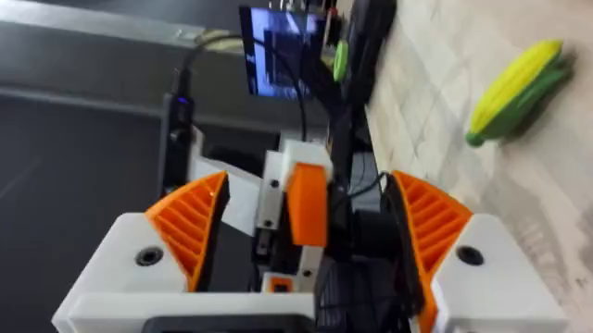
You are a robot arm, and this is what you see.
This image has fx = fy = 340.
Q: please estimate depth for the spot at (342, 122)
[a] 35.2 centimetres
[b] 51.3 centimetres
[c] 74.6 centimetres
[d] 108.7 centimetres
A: d
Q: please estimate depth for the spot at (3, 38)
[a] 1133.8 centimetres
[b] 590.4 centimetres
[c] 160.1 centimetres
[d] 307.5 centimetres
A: d
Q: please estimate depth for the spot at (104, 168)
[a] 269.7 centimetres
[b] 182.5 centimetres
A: a
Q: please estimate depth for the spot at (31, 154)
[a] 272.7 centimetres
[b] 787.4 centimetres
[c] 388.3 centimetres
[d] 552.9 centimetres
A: a
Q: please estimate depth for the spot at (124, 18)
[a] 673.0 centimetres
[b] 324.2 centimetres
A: b
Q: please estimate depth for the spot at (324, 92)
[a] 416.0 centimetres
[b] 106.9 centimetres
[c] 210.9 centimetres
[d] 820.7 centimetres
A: b
